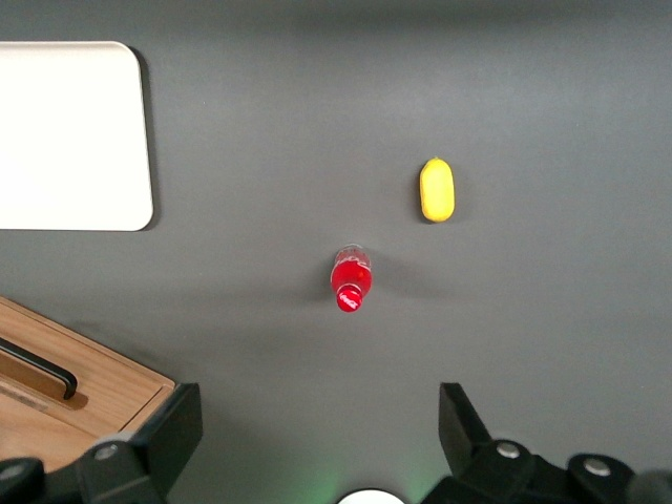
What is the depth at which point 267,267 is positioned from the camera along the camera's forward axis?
0.622 meters

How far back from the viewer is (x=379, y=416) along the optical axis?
670mm

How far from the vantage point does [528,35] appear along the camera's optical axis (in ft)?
1.791

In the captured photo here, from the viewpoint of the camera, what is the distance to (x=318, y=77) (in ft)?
1.849

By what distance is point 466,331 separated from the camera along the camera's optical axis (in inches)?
25.04

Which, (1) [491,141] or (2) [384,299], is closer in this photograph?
(1) [491,141]

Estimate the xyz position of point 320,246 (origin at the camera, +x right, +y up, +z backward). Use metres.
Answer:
(-0.030, 0.010, -0.613)

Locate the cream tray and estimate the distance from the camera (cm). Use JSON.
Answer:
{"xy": [69, 137], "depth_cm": 58.6}

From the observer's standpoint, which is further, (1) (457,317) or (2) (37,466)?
(1) (457,317)

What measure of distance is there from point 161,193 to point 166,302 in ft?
0.563

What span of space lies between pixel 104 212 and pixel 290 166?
0.292m

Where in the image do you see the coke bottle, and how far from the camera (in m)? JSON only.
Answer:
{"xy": [350, 278], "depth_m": 0.490}

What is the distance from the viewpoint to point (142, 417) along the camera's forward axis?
566 millimetres

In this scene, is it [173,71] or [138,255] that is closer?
[173,71]

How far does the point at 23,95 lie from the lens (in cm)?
57.6

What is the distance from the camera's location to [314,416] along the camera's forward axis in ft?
2.208

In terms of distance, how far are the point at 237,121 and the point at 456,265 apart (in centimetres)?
38.5

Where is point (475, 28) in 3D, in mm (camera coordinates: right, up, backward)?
(183, 305, -546)

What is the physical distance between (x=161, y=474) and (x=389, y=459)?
659 mm

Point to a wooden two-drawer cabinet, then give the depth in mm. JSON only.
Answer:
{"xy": [63, 390], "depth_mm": 552}
